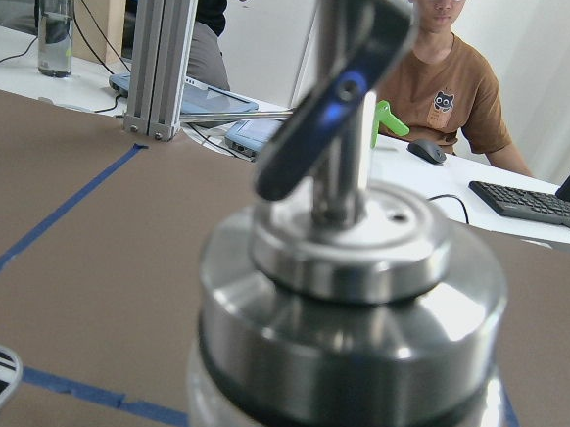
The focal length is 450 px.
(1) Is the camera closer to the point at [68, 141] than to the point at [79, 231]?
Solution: no
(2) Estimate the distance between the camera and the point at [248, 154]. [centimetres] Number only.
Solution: 88.6
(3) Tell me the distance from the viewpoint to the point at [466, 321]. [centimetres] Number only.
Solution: 12.7
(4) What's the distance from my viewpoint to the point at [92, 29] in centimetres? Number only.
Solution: 111.9
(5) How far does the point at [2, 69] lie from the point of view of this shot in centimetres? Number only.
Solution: 96.8
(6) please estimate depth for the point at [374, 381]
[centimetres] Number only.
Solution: 11.6
